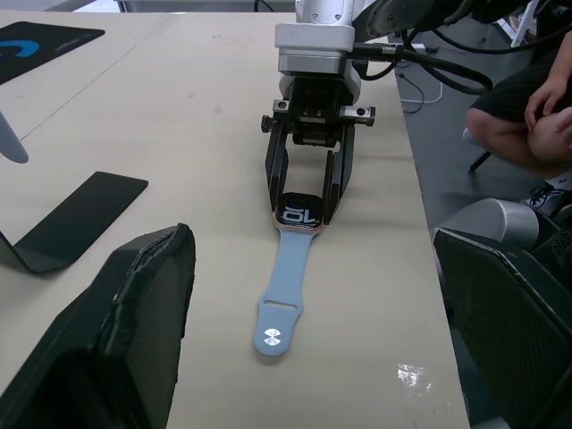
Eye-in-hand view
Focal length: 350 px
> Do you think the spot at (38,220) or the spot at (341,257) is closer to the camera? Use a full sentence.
Between the spot at (341,257) and the spot at (38,220), the nearer to the camera turns out to be the spot at (341,257).
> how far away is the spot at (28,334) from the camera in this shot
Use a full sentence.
The depth at the spot at (28,334) is 20.1 centimetres.
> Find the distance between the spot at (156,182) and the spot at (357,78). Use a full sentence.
The estimated distance from the spot at (357,78) to the spot at (156,182) is 19.2 centimetres.
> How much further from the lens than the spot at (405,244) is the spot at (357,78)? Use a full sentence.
The depth offset of the spot at (357,78) relative to the spot at (405,244) is 4.2 centimetres.
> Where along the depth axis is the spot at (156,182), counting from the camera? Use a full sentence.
Measured from the camera, the spot at (156,182) is 30.6 centimetres away.
